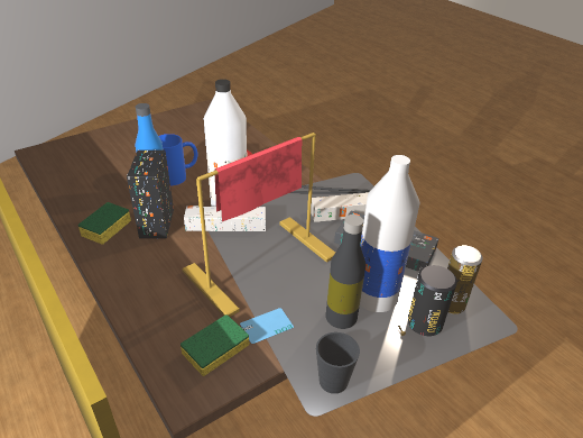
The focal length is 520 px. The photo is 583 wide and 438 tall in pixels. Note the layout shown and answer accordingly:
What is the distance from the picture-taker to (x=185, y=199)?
1.268 meters

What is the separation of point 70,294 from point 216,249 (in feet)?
4.636

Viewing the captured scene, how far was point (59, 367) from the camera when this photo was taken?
196.7cm

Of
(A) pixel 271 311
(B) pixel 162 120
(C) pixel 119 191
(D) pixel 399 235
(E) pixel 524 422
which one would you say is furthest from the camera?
(E) pixel 524 422

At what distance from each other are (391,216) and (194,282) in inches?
16.46

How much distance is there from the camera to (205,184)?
51.95 inches

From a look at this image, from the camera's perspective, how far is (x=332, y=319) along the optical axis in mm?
957

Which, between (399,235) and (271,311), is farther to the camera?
(271,311)

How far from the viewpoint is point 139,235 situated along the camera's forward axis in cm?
114.2

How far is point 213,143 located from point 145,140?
17.8 centimetres

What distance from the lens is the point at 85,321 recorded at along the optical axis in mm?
2147

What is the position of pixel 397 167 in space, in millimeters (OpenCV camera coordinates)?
(168, -81, 834)

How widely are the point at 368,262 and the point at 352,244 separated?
0.315 ft

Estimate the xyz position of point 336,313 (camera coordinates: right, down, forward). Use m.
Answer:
(0.082, 0.171, 0.942)

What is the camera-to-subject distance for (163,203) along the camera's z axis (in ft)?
3.651

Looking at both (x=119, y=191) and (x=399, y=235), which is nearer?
(x=399, y=235)

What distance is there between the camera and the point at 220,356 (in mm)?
878

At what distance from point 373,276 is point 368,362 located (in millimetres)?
150

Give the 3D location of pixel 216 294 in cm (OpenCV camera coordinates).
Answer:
(-14.3, 14.6, 100.5)

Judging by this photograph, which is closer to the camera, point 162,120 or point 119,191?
point 119,191

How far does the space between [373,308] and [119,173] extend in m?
0.753

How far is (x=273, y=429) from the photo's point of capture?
1793 mm

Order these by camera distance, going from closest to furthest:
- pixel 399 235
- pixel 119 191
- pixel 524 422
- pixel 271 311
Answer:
pixel 399 235 → pixel 271 311 → pixel 119 191 → pixel 524 422
